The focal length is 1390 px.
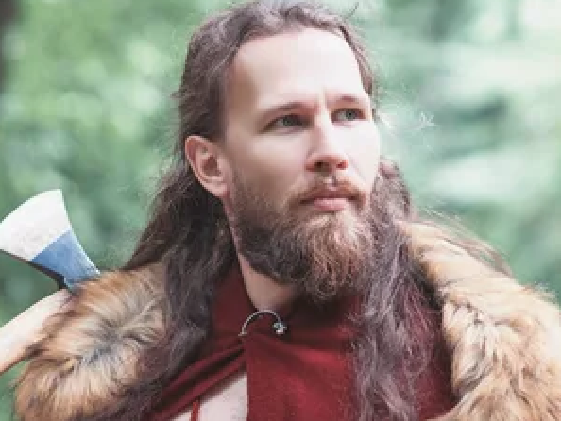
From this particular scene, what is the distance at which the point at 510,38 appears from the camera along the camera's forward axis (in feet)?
33.9

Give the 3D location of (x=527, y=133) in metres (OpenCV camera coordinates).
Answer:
(2.75, -0.86, 15.50)

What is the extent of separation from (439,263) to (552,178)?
37.6 ft

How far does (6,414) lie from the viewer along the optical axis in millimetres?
8662

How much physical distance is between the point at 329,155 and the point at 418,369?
439mm

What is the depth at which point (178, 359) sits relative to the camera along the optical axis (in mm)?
2829

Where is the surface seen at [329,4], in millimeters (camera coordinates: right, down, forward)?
(104, -437, 2979)

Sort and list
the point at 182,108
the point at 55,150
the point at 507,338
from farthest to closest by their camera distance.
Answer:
1. the point at 55,150
2. the point at 182,108
3. the point at 507,338

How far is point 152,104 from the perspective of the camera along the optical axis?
11.2 meters

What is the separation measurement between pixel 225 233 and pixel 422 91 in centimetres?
1323

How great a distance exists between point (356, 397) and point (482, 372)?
25cm

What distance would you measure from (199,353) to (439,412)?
553mm

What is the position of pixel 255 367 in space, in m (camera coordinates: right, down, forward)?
(-0.05, 0.30, 2.69)

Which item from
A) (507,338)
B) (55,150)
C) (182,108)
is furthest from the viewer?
(55,150)

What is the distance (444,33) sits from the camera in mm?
12845

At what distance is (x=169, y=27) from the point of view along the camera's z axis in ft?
33.3

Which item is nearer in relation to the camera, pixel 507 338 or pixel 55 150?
pixel 507 338

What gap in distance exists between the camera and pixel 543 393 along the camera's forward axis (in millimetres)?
2477

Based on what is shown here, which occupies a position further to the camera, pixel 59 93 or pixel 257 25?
pixel 59 93

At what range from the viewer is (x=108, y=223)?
9726 mm

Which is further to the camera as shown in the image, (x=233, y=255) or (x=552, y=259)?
(x=552, y=259)

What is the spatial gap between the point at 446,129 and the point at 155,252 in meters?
15.2

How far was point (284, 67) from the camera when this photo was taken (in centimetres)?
274
